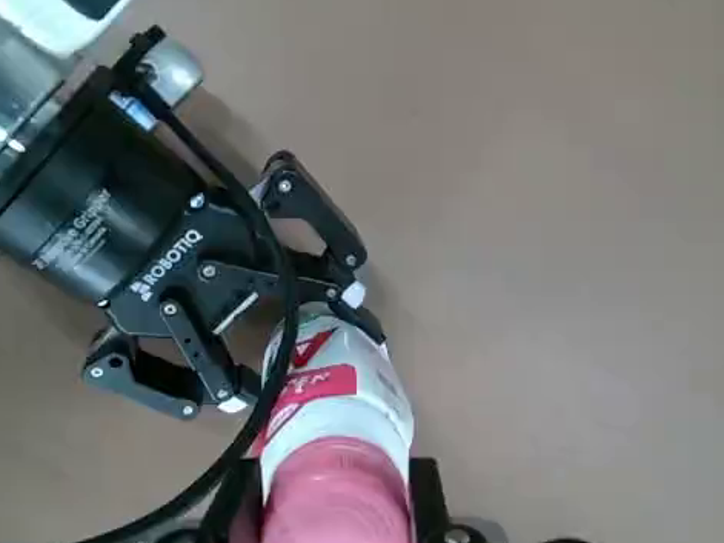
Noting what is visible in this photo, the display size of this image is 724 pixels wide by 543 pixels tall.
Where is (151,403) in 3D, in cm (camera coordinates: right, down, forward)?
(-10.0, 6.3, 28.4)

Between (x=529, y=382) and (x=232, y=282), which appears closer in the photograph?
(x=232, y=282)

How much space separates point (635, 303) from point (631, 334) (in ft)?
0.063

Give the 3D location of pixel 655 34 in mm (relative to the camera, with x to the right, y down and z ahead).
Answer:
(182, -147, 364)

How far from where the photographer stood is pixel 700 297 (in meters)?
0.370

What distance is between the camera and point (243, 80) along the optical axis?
34.1 cm

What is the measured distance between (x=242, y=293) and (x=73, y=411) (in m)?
0.145

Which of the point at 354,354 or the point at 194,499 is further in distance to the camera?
the point at 354,354

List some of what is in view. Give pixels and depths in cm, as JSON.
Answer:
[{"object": "pink cap", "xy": [334, 533], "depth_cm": 13.9}]

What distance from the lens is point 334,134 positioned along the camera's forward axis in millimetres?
346

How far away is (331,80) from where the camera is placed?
346 mm

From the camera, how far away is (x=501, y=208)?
1.169 ft

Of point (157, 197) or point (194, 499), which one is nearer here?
point (194, 499)

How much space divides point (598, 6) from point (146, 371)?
333mm

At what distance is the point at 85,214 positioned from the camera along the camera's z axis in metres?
0.216

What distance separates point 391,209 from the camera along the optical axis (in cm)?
35.0

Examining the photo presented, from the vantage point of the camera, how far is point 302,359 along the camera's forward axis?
8.64 inches

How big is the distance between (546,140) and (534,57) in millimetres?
51
